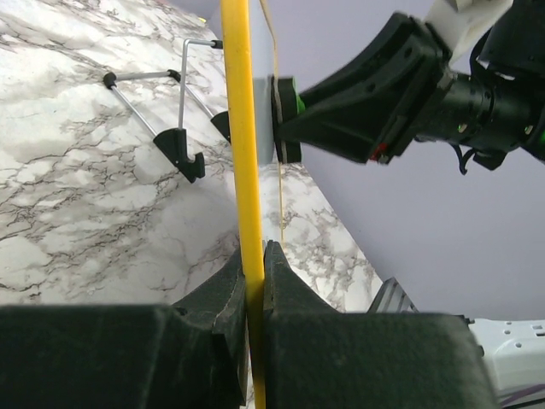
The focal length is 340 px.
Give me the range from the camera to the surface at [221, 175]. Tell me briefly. Looking through the camera, the surface at [221, 175] is about 481 millimeters away.
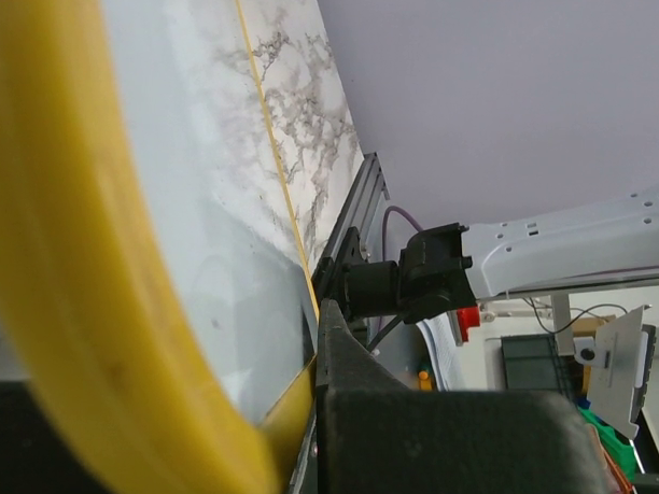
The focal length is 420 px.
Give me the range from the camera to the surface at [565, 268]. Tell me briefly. Looking through the camera, the surface at [565, 268] is about 387 millimeters away.
